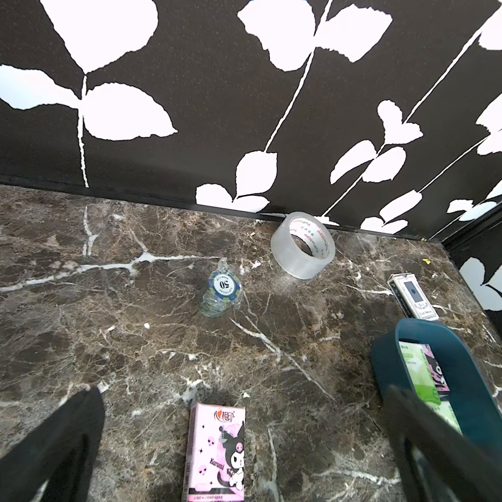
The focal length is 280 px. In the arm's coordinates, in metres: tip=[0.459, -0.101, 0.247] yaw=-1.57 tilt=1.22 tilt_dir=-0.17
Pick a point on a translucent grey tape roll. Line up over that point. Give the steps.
Translucent grey tape roll: pixel (302, 265)
Where the gripper would land: (143, 466)
Error right in the image ≈ 0.180 m
Error up in the image ≈ 0.241 m
Image right, in the arm's axes = (cos(yaw), sin(yaw)) = (cos(-1.57), sin(-1.57)) = (0.001, -1.000)
Image up, in the arm's axes = (-sin(yaw), cos(yaw)) = (1.000, 0.001)
Move = error right × image right + error up × image up = 0.180 × (0.001, -1.000) + 0.241 × (1.000, 0.001) = (0.241, -0.180) m
Target = tip + move = (0.459, -0.101) + (0.241, -0.180) = (0.700, -0.281) m
Distance to move = √(0.241² + (-0.180)²) = 0.301 m
Lined up before moving (within 0.02 m)? 0.301 ≥ 0.02, so no
